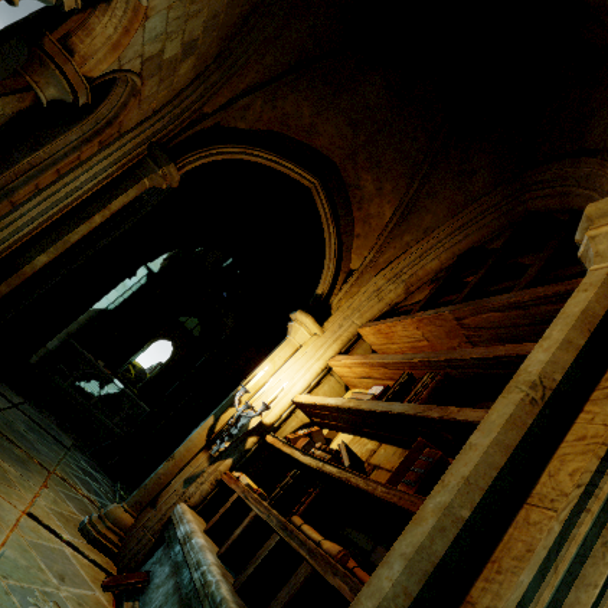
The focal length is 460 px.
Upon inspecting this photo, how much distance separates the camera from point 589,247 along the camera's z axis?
196 cm

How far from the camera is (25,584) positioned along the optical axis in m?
2.87

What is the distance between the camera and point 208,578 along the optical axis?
111 inches

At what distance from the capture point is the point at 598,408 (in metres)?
1.50

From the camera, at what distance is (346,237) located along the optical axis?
601cm

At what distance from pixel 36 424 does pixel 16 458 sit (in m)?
2.22

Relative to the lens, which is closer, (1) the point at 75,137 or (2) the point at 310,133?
(1) the point at 75,137

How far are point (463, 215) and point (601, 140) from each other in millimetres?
1626

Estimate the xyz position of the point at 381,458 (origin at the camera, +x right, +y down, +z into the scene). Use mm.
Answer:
(635, 1270, 3591)

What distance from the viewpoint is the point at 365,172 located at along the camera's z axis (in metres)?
6.08

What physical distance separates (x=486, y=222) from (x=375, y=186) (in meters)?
1.65

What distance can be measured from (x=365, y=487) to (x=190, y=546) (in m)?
1.68

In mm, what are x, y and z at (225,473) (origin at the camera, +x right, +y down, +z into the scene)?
(-793, 1755, 4642)

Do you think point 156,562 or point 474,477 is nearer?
point 474,477

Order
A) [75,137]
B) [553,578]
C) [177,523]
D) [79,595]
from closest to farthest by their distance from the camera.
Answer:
[553,578], [79,595], [177,523], [75,137]

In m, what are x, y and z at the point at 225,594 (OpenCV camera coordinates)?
(-0.45, 1.70, 2.55)

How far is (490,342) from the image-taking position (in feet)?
12.2

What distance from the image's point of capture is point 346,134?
19.7ft

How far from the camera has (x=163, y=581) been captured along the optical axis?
145 inches

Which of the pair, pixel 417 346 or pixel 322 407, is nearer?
pixel 322 407

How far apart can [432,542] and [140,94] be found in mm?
4471

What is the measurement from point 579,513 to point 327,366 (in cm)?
406

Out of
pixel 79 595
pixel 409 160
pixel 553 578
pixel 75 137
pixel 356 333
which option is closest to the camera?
pixel 553 578
